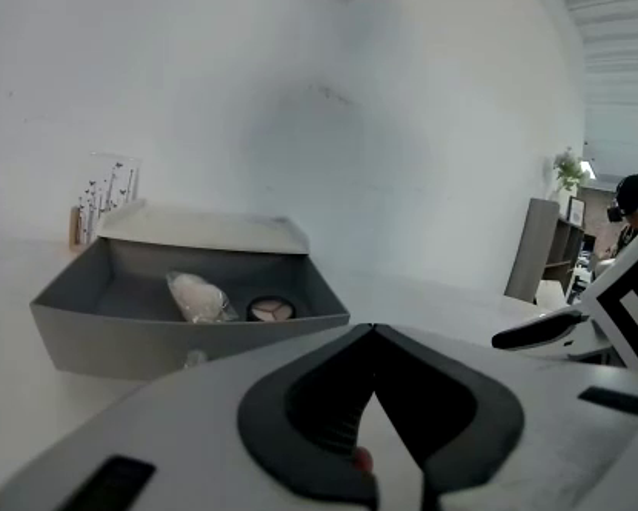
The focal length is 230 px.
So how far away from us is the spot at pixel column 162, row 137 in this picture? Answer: about 30.0 cm
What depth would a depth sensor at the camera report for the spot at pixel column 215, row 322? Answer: about 15.9 cm
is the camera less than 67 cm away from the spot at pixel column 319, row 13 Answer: yes
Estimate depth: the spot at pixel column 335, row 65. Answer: about 32.7 cm
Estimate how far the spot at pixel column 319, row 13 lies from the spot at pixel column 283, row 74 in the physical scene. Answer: about 14.0 cm
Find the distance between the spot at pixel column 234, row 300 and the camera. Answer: about 27.5 cm
